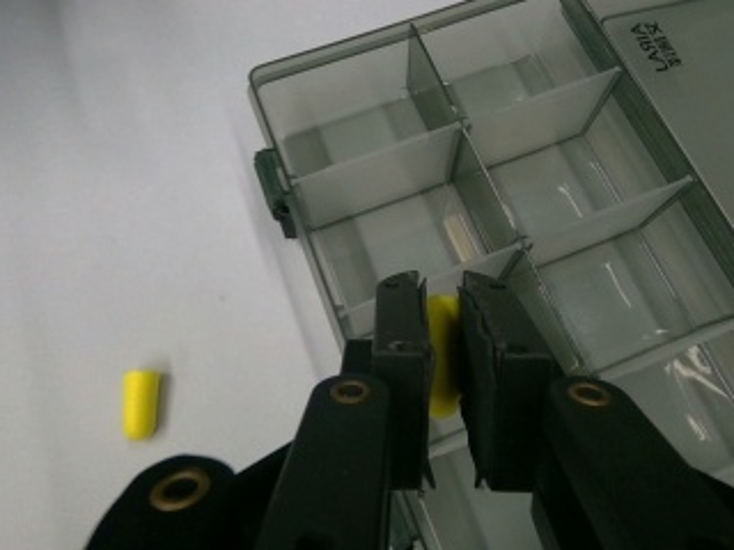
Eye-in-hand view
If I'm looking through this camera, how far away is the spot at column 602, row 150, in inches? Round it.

Maybe 8 in.

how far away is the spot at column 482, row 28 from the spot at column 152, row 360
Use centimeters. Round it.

Roughly 19 cm.

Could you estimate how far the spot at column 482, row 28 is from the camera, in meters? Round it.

Depth: 0.20 m.

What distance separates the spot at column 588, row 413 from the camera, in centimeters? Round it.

The camera is 6 cm from the spot at column 588, row 413.

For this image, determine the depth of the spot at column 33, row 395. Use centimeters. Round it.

Approximately 20 cm.

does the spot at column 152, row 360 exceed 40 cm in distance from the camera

No.

